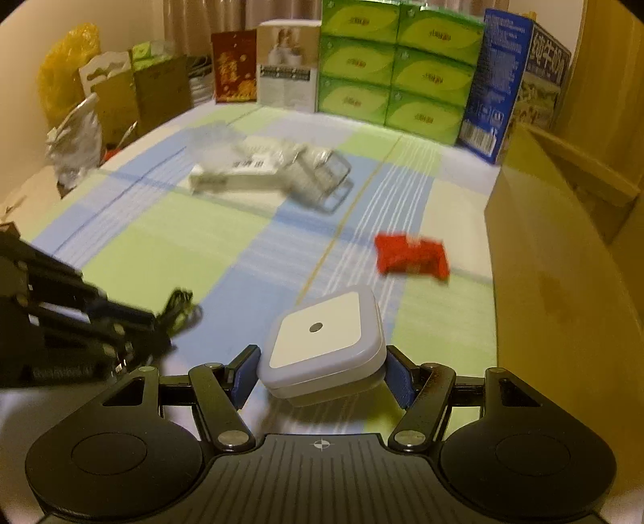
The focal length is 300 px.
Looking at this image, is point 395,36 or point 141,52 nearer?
point 395,36

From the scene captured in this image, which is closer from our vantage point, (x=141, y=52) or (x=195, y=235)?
(x=195, y=235)

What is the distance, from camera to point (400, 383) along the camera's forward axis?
0.333 ft

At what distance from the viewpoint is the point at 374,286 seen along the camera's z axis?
0.24m

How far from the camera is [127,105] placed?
0.79 metres

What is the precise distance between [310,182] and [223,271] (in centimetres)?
12.0

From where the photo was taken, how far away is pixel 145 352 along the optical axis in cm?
16.3

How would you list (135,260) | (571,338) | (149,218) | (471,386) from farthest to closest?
(149,218) > (135,260) > (571,338) > (471,386)

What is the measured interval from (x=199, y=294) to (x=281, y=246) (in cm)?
8.2

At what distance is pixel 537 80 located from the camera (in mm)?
313

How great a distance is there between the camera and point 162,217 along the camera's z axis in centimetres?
28.1

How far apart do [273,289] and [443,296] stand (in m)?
0.14

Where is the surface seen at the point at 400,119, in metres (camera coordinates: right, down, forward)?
(0.135, -0.266, 0.445)

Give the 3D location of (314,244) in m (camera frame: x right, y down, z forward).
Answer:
(-0.005, -0.029, 0.265)

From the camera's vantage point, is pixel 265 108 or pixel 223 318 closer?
pixel 223 318

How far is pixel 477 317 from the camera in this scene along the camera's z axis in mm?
221

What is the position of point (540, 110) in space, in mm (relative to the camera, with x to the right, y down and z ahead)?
(402, -304, 374)

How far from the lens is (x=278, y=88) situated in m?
0.47

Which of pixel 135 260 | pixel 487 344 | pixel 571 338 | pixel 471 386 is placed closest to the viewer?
pixel 471 386

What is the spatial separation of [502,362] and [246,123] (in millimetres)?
491

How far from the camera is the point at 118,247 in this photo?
25.0 centimetres

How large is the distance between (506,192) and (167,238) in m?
0.33

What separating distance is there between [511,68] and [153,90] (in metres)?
1.13
